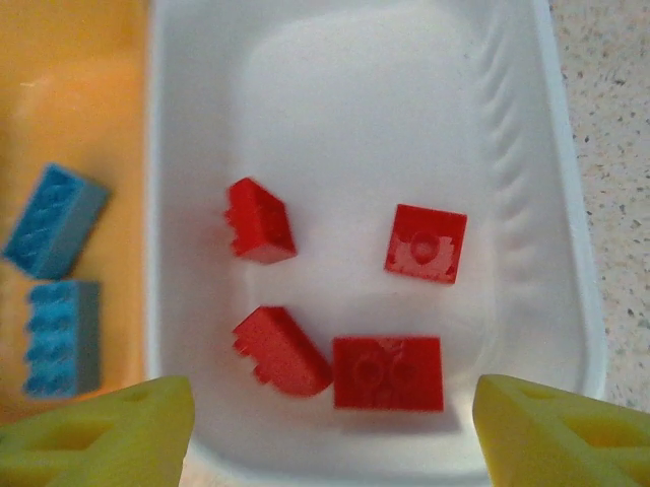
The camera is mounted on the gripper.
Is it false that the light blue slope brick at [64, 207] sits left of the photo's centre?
no
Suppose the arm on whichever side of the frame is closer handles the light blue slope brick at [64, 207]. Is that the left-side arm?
yes
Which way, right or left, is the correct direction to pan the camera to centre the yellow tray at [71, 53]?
left
